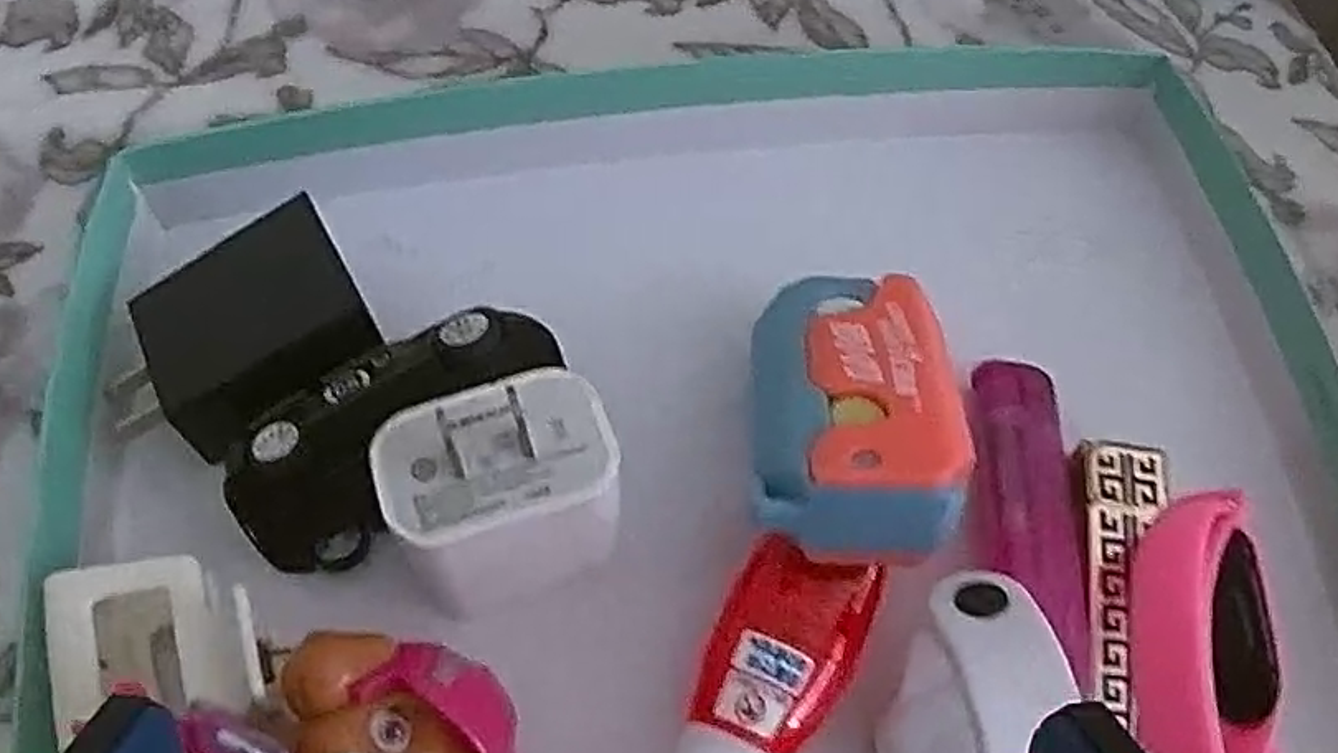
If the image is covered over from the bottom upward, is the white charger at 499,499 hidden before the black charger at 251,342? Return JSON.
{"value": "yes"}
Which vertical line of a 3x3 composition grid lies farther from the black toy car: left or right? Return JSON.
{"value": "right"}
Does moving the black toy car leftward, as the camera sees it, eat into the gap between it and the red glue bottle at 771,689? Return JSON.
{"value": "no"}
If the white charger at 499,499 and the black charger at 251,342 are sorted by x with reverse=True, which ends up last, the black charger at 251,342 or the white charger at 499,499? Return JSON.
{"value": "the black charger"}
